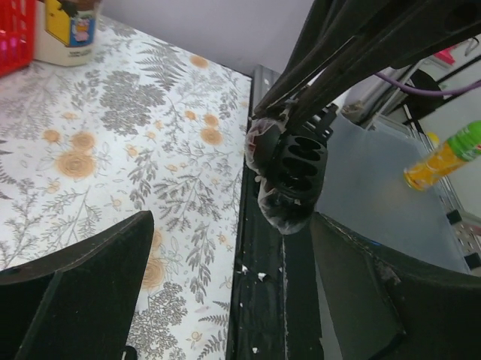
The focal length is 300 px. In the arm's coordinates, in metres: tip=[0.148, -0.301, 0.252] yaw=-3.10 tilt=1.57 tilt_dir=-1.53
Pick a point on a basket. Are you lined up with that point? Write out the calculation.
Basket: at (17, 13)
Spot straight below the gripper: (231, 218)
Gap right in the picture ~ -0.251 m
Gap up in the picture ~ 0.326 m
Picture right, in the arm's axes = (cos(yaw), sin(yaw)) = (cos(-3.10), sin(-3.10)) = (-0.999, -0.042)
Picture up, in the arm's axes = (-sin(yaw), cos(yaw)) = (0.042, -0.999)
Move = gap right * picture right + gap up * picture up = -0.251 * (-0.999, -0.042) + 0.326 * (0.042, -0.999) = (0.264, -0.315) m
New position = tip + move = (0.148, -0.301) + (0.264, -0.315) = (0.412, -0.616) m
Length of the move = sqrt(0.264**2 + (-0.315)**2) = 0.411 m
Lined up (within 0.02 m)? 0.411 >= 0.02, so no
